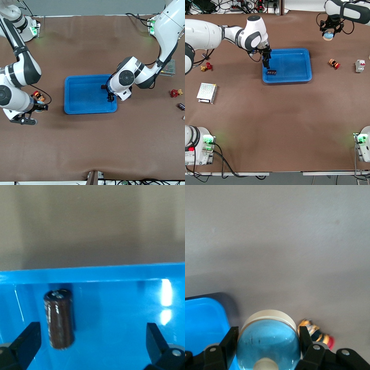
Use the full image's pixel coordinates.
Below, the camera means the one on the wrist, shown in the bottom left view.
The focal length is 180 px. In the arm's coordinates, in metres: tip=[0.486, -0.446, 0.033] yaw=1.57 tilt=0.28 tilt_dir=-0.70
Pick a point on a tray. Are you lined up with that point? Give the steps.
Tray: pixel (140, 313)
Where the gripper would land: (101, 310)
Error right in the image ~ 0.042 m
Error up in the image ~ 0.000 m
Image right, in the arm's axes = (cos(yaw), sin(yaw)) = (cos(1.57), sin(1.57)) = (0.001, 1.000)
Image up, in the arm's axes = (-sin(yaw), cos(yaw)) = (-1.000, 0.001)
Move = error right * image right + error up * image up = 0.042 * (0.001, 1.000) + 0.000 * (-1.000, 0.001) = (0.000, 0.042) m
New position = tip + move = (0.486, -0.446) + (0.000, 0.042) = (0.486, -0.404) m
Length of the move = sqrt(0.000**2 + 0.042**2) = 0.042 m
Lined up (within 0.02 m)? 0.042 >= 0.02, so no
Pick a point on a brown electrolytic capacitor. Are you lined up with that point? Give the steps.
Brown electrolytic capacitor: pixel (59, 318)
Where the gripper would land: (101, 310)
Error right in the image ~ -0.039 m
Error up in the image ~ 0.002 m
Image right, in the arm's axes = (cos(yaw), sin(yaw)) = (cos(1.57), sin(1.57)) = (0.001, 1.000)
Image up, in the arm's axes = (-sin(yaw), cos(yaw)) = (-1.000, 0.001)
Move = error right * image right + error up * image up = -0.039 * (0.001, 1.000) + 0.002 * (-1.000, 0.001) = (-0.002, -0.039) m
New position = tip + move = (0.486, -0.446) + (-0.002, -0.039) = (0.484, -0.485) m
Length of the move = sqrt((-0.002)**2 + (-0.039)**2) = 0.039 m
Lined up (within 0.02 m)? 0.039 >= 0.02, so no
